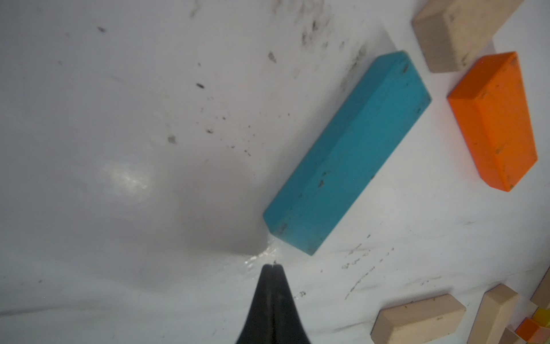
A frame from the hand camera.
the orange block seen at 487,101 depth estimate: 3.9 in.
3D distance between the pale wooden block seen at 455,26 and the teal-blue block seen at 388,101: 1.6 in.
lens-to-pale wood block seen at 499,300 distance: 7.9 in.
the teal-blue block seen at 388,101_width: 1.2 in.
